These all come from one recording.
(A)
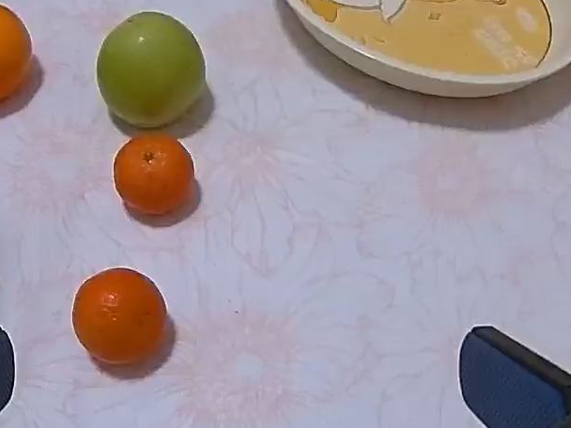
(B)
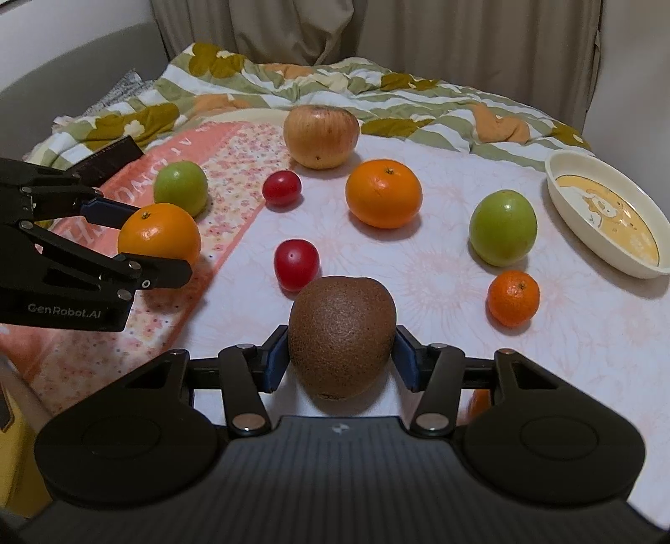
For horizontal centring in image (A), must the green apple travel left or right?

right

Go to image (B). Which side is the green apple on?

right

